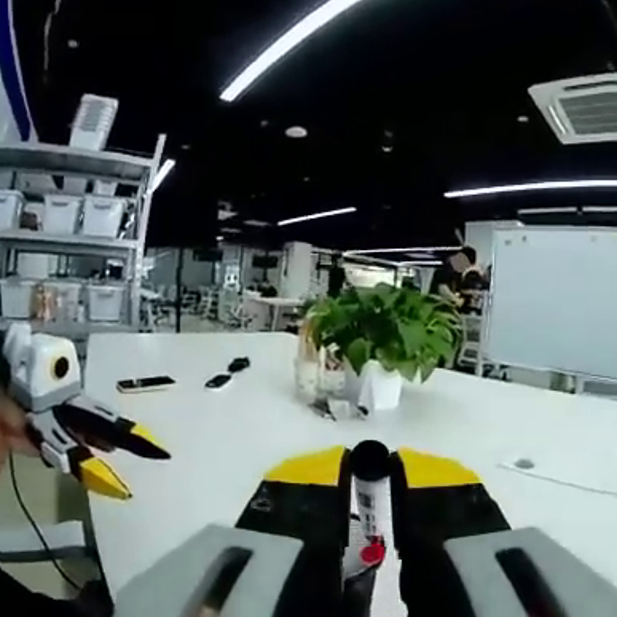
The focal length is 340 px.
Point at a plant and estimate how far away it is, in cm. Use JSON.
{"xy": [399, 327], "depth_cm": 70.1}
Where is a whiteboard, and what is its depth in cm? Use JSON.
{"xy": [573, 287], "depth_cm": 115.2}
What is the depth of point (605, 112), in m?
1.681
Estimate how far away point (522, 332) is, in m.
1.306
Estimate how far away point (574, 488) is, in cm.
38.5
